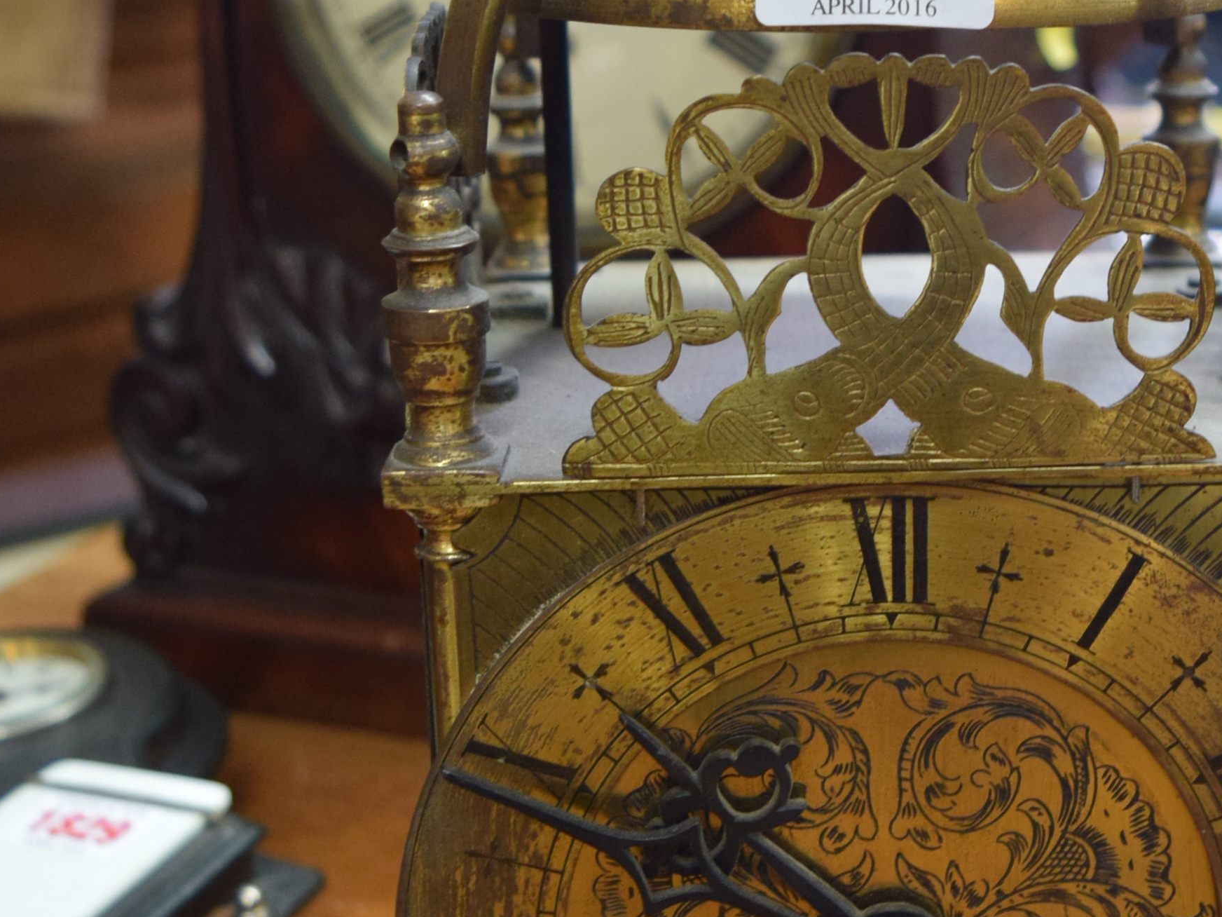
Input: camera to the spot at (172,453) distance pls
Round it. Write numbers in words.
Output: Eighty-seven centimetres.
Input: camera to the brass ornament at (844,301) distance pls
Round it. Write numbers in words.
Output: Fifty-one centimetres.
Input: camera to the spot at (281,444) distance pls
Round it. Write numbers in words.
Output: Eighty-five centimetres.
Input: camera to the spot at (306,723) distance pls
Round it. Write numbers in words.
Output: Eighty-six centimetres.
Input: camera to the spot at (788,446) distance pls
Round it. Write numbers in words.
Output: Fifty-one centimetres.
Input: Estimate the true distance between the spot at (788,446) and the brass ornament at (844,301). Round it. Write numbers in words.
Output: Three centimetres.
